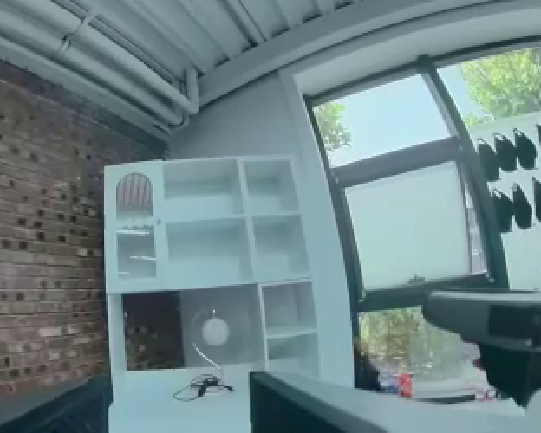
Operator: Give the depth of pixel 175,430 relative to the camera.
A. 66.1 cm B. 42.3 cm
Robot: A
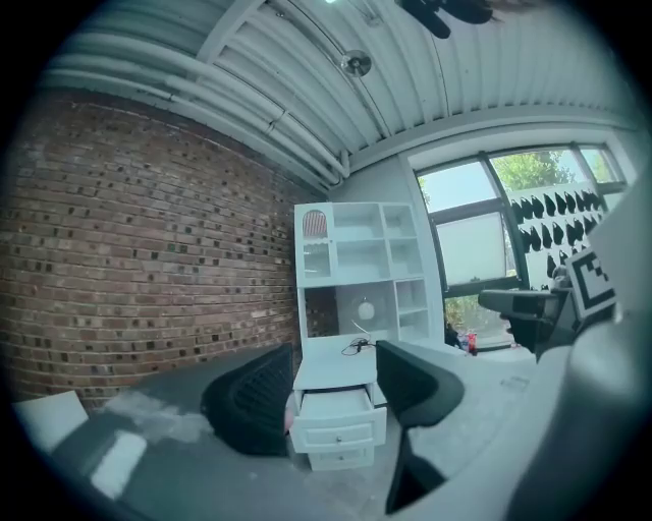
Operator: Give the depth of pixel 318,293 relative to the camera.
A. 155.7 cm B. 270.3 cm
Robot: A
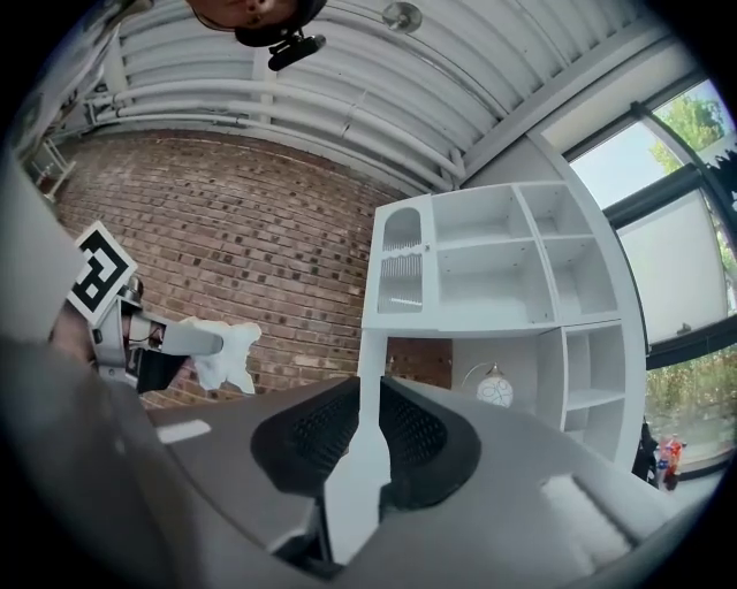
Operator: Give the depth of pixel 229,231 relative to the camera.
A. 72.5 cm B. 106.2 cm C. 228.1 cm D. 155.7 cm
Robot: A
